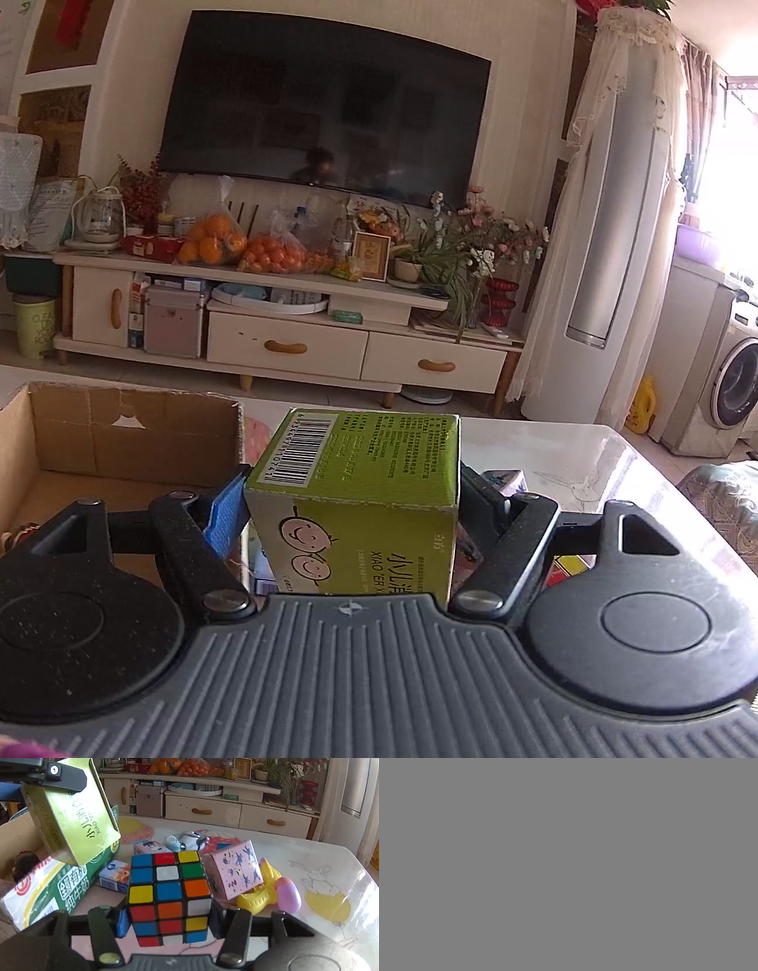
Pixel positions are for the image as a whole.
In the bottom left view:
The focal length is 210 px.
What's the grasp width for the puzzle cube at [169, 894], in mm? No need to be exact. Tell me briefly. About 44mm, judging by the image.
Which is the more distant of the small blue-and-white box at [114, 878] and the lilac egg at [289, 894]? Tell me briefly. The small blue-and-white box, by depth.
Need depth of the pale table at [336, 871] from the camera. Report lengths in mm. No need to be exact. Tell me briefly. Looks like 361mm.
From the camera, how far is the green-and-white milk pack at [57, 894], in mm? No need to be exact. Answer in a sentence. I'd estimate 224mm.
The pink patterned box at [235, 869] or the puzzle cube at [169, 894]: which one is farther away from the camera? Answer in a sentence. The pink patterned box is the more distant one.
